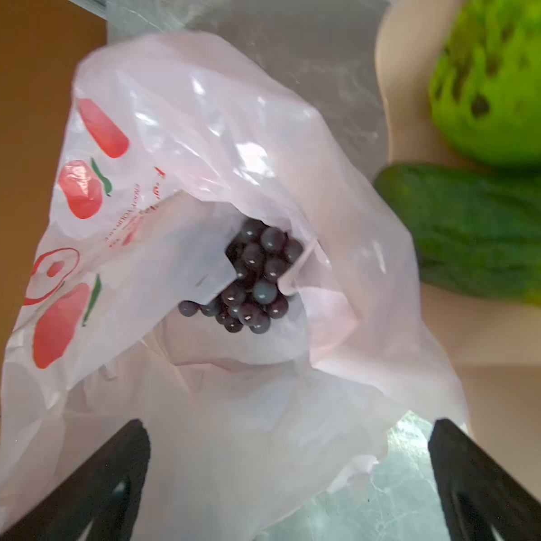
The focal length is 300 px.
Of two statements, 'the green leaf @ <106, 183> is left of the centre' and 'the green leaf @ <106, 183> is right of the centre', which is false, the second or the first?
The second.

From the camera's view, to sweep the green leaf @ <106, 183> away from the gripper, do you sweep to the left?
Yes.

